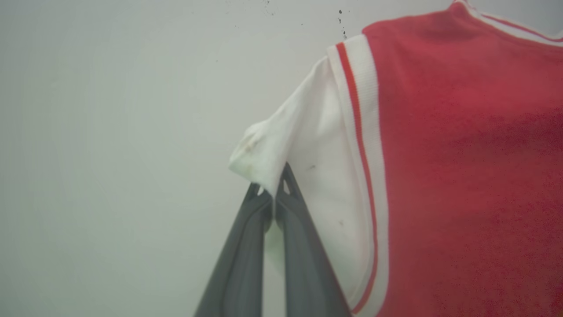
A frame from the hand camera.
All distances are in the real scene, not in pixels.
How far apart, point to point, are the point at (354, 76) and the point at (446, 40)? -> About 0.087 m, straight-line.
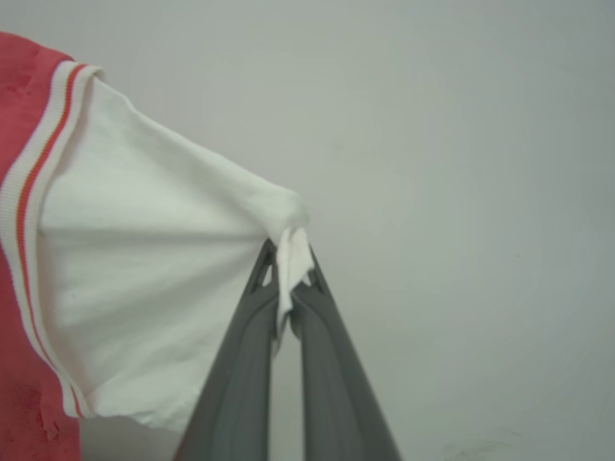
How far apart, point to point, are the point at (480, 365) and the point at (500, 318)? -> About 0.063 m, straight-line.
